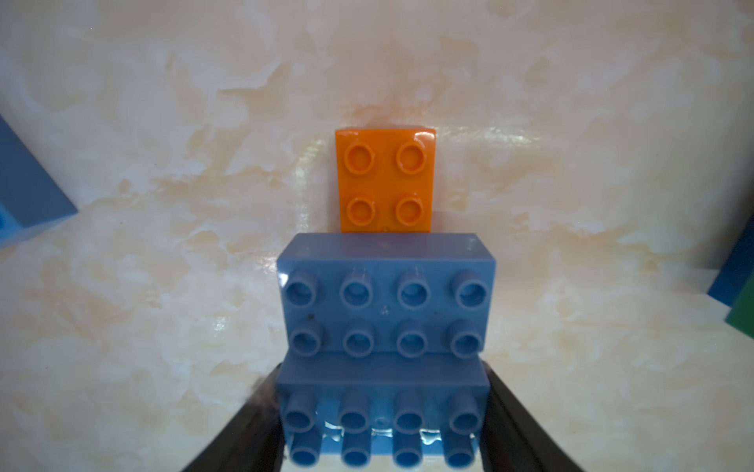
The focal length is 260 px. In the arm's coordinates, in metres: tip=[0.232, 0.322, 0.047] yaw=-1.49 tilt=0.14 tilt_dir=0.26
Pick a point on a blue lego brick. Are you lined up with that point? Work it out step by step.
Blue lego brick: at (378, 404)
Going straight down, the gripper lands at: (376, 383)
Error right in the image ~ 0.001 m
Error up in the image ~ 0.008 m, ignoring height (the point only appears below the landing spot because of the viewpoint)
Image right, in the arm's axes = (cos(yaw), sin(yaw)) = (cos(-1.49), sin(-1.49)) = (0.081, -0.997)
Image up, in the arm's axes = (-sin(yaw), cos(yaw)) = (0.997, 0.081)
Move = error right * image right + error up * image up = 0.001 * (0.081, -0.997) + 0.008 * (0.997, 0.081) = (0.008, 0.000) m
Target = tip + move = (0.232, 0.322) + (0.008, 0.000) = (0.240, 0.322) m
Distance to move = sqrt(0.008**2 + 0.000**2) = 0.008 m
Lined up (within 0.02 m)? 0.008 < 0.02, so yes
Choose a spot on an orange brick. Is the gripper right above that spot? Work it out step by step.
Orange brick: at (386, 159)
Going straight down, the gripper lands at: (376, 383)
Error right in the image ~ 0.002 m
Error up in the image ~ 0.072 m
Image right, in the arm's axes = (cos(yaw), sin(yaw)) = (cos(-1.49), sin(-1.49)) = (0.081, -0.997)
Image up, in the arm's axes = (-sin(yaw), cos(yaw)) = (0.997, 0.081)
Move = error right * image right + error up * image up = 0.002 * (0.081, -0.997) + 0.072 * (0.997, 0.081) = (0.072, 0.004) m
Target = tip + move = (0.232, 0.322) + (0.072, 0.004) = (0.304, 0.326) m
Distance to move = sqrt(0.072**2 + 0.004**2) = 0.072 m
Lined up (within 0.02 m)? 0.072 >= 0.02, so no
